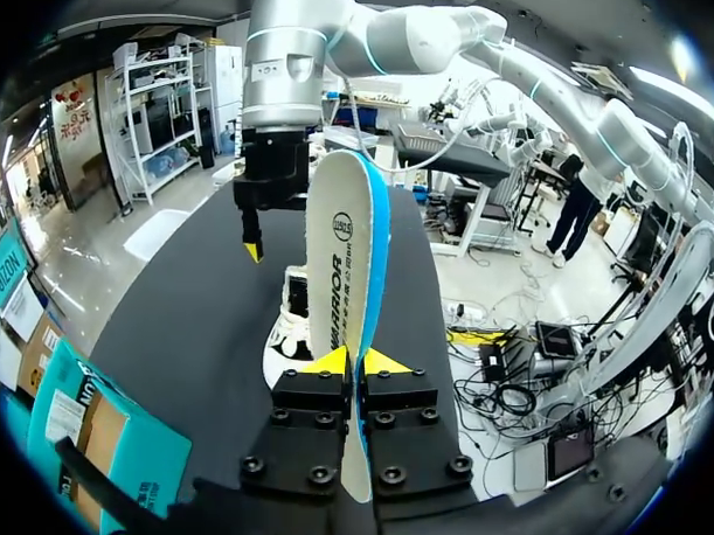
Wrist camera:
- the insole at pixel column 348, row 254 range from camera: 0.11 metres
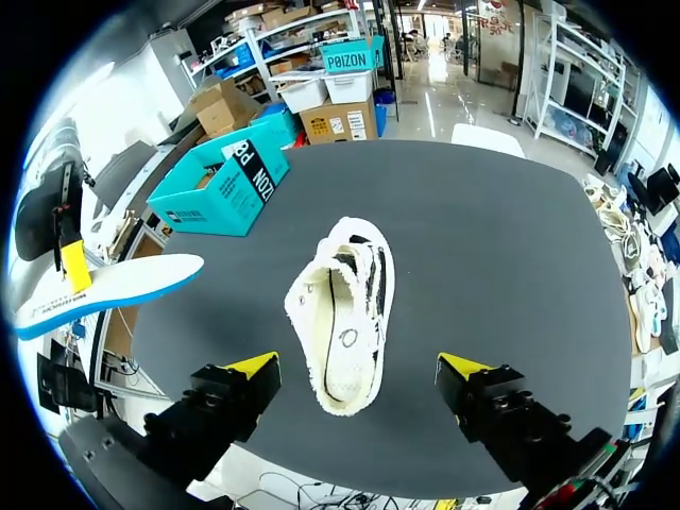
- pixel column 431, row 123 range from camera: 1.90 metres
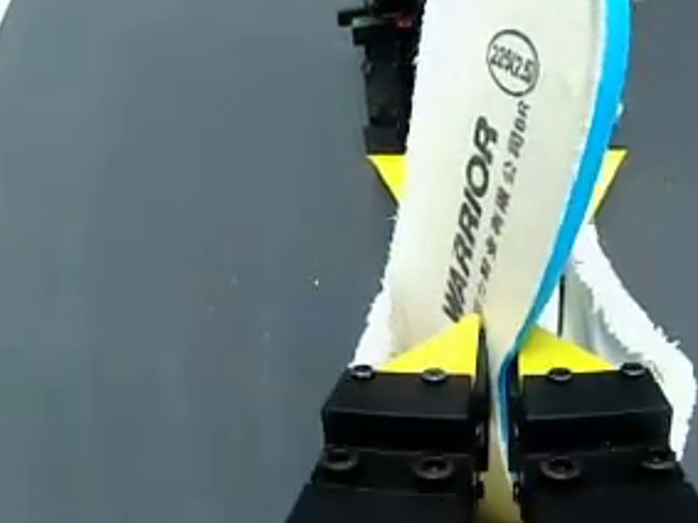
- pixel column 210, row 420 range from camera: 0.26 metres
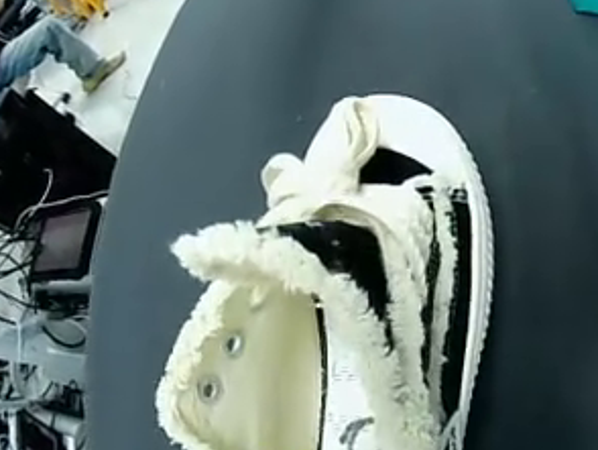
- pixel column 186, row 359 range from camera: 0.13 metres
